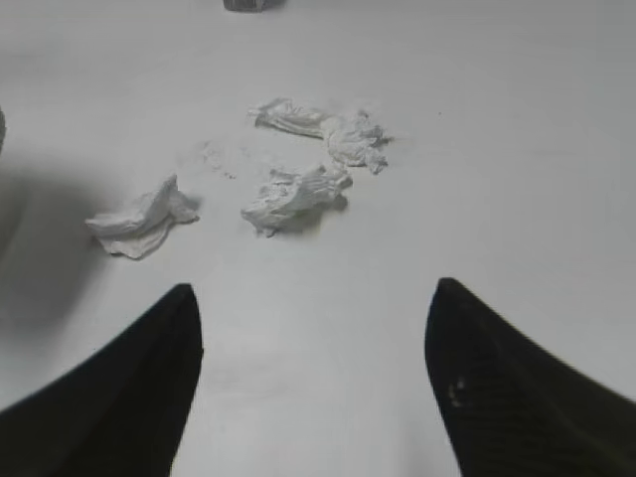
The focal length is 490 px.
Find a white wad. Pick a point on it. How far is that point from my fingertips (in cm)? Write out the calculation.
Where the fingertips would meet: pixel (315, 322), depth ≈ 12.1 cm
White wad: pixel (131, 233), depth ≈ 35.5 cm
Forward = object depth − fingertip depth = 35.5 − 12.1 = 23.4 cm
Right of the fingertips ≈ -13.6 cm
Down from the fingertips ≈ -1.6 cm
Total distance = √(forward² + right² + down²) = √(23.4² + (-13.6)² + (-1.6)²) = 27.1 cm
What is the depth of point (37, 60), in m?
0.475
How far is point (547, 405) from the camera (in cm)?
7.0
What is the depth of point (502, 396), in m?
0.080
